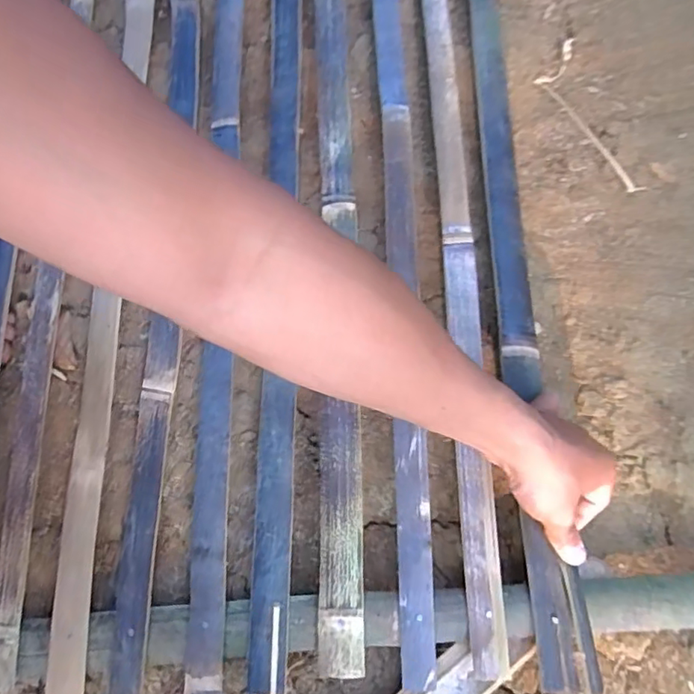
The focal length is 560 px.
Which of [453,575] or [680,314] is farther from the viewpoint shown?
[680,314]

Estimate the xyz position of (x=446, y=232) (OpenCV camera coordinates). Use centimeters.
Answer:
(9.0, -10.5, 54.5)

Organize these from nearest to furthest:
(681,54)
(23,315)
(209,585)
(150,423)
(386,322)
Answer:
(386,322)
(209,585)
(150,423)
(23,315)
(681,54)

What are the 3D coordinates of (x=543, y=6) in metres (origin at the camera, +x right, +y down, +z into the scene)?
(0.212, -0.371, 0.660)

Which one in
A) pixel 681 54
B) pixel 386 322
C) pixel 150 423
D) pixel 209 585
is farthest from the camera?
pixel 681 54

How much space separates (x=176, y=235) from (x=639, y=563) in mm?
472

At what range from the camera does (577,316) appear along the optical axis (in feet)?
1.811

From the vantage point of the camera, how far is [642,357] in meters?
0.536

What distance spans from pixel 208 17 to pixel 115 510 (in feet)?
1.855

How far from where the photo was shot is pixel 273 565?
442 millimetres

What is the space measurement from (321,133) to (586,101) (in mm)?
282

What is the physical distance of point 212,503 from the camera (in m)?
0.454

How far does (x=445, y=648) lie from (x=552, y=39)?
617mm

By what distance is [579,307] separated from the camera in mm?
554

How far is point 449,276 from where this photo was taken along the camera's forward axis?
1.731 ft

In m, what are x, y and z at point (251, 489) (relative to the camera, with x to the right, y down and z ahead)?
(-0.086, 0.128, 0.491)

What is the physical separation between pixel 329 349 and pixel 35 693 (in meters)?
0.405

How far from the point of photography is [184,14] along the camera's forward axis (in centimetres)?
64.3

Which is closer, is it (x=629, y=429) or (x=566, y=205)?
(x=629, y=429)

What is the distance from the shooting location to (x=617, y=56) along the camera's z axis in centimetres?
63.3

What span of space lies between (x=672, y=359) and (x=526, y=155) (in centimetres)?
24.2

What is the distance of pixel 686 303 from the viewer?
1.809ft

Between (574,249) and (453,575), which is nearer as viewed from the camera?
(453,575)
